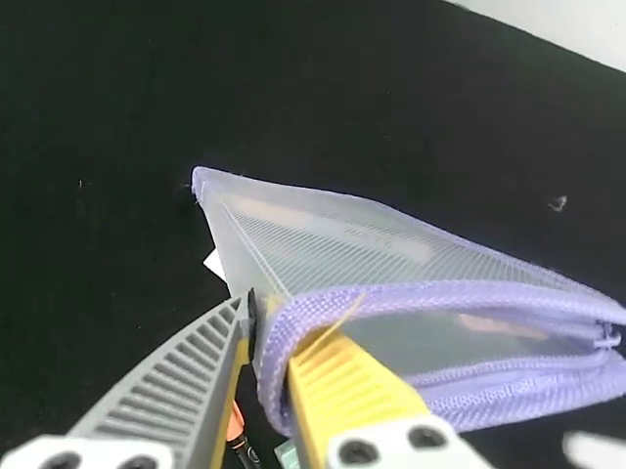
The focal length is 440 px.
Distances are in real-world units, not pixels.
Input: The spot at (281, 52) from the spot at (518, 352), distance?
Output: 273 mm.
Input: The spot at (613, 265) from the spot at (328, 151), distance?
Output: 294 mm.
Input: The spot at (104, 48) from the spot at (147, 326), distance?
Output: 184 mm.
Input: From where this photo was taken, how far away is the spot at (281, 52)?
Output: 338 mm.
Input: What's the depth to the spot at (136, 74)?
Output: 298 mm.
Input: The spot at (613, 265) and the spot at (328, 151): which one is nearer to the camera?
Output: The spot at (328, 151).
Input: What depth does the camera see the spot at (147, 326) at?
Output: 271 mm.
Input: Check which of the spot at (518, 352) and the spot at (104, 48) is farther from the camera.
Output: The spot at (104, 48).
